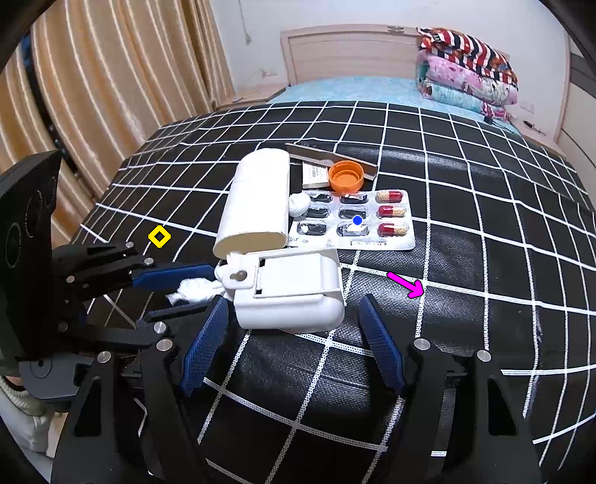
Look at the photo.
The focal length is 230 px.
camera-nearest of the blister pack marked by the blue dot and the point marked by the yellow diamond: the blister pack marked by the blue dot
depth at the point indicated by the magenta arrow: 5 inches
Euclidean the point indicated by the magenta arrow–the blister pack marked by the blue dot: 3 inches
